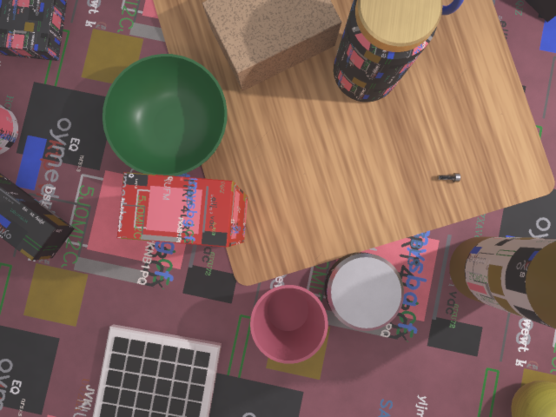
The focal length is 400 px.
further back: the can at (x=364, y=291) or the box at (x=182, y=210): The can.
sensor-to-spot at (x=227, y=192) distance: 334 mm.
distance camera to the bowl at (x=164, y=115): 488 mm.
